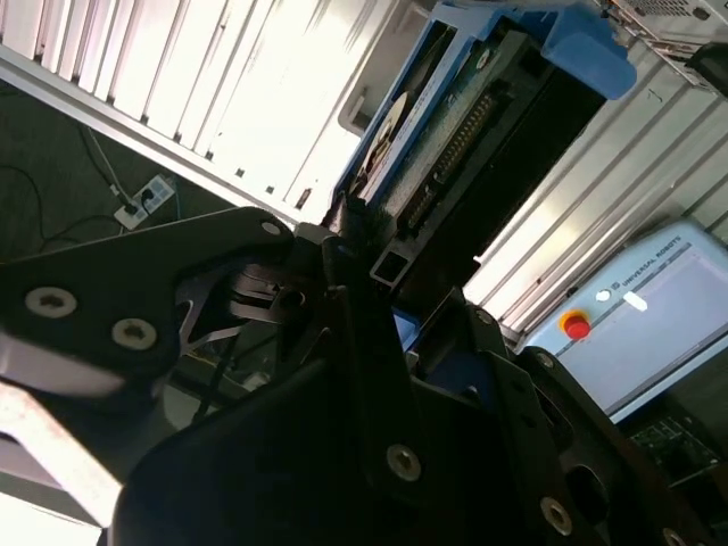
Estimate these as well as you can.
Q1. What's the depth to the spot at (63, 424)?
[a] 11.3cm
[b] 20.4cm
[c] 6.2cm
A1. c

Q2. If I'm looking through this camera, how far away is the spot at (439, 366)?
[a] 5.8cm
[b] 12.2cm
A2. b

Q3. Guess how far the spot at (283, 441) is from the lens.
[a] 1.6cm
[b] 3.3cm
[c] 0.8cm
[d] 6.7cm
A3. d

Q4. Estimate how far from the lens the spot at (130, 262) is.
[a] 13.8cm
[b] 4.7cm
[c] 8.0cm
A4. c

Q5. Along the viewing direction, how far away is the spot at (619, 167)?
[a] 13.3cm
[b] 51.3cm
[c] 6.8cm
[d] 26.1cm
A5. b

